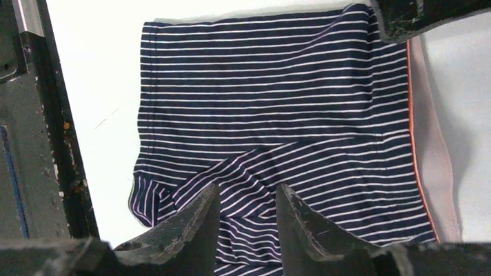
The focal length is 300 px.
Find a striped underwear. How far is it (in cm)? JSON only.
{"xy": [275, 91], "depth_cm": 24.2}
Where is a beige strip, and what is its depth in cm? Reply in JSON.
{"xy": [434, 161], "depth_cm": 21.7}
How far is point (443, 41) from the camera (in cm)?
21.2
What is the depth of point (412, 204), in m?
0.22
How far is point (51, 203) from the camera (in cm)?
31.2
